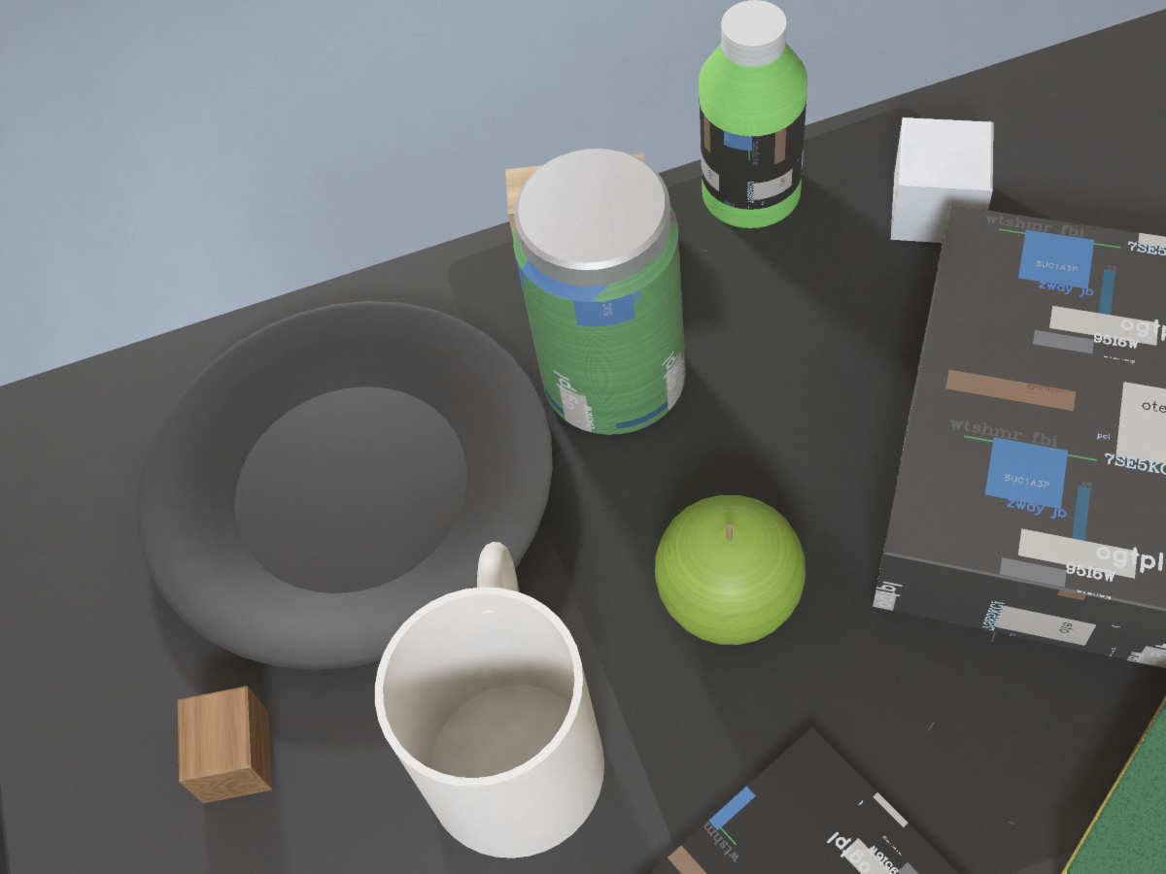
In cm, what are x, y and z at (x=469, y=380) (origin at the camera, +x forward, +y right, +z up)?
(69.1, -5.6, 2.8)

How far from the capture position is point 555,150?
1922 millimetres

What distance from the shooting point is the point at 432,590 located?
634mm

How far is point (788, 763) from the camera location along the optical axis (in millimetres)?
581

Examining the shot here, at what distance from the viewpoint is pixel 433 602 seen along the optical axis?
535 millimetres

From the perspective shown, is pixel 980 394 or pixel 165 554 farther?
pixel 165 554

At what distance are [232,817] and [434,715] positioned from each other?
3.89 inches

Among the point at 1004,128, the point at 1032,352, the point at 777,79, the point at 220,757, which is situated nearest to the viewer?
the point at 220,757

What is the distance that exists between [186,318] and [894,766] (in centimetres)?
143.5

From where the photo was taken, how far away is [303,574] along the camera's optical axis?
0.653m

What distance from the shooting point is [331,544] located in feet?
2.165

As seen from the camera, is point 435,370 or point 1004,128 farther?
point 1004,128

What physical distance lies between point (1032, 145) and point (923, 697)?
32.1 cm

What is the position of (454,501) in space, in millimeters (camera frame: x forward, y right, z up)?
(666, -61, -31)

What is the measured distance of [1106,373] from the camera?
0.610 metres

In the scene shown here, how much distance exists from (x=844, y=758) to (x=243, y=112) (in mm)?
1659

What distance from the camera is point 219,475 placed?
0.681 meters
